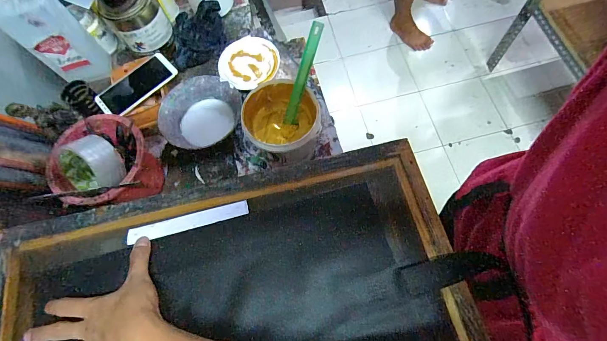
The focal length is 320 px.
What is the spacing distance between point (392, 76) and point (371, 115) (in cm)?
23.0

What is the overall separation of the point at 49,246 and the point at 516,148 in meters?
1.623

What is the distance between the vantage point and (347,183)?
0.442 metres

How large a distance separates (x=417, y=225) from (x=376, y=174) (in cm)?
8.6

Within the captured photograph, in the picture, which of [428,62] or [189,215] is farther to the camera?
[428,62]

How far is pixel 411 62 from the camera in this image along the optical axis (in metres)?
1.581

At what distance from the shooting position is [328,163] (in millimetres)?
451

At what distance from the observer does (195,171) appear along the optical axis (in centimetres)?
61.7

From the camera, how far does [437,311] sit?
14.69 inches

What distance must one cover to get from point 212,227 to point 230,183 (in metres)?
0.064

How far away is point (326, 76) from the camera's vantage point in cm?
153.3

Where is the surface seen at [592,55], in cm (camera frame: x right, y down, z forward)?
(92.9, -36.9, 102.5)

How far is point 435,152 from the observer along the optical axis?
1.448 m

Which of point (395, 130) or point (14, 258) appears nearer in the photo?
point (14, 258)

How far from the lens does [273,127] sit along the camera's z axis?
0.548 m

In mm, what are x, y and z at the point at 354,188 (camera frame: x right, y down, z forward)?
(70, 24, 440)

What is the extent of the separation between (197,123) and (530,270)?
57.1 cm

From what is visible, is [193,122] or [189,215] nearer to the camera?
[189,215]

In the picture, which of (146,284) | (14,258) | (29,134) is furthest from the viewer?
(29,134)

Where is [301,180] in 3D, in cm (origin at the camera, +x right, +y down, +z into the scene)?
(-0.3, 1.4, 44.4)

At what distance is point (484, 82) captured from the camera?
1530mm

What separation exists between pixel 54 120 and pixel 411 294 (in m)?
0.617

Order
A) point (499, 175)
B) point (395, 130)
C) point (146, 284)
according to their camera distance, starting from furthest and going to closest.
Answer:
point (395, 130)
point (499, 175)
point (146, 284)
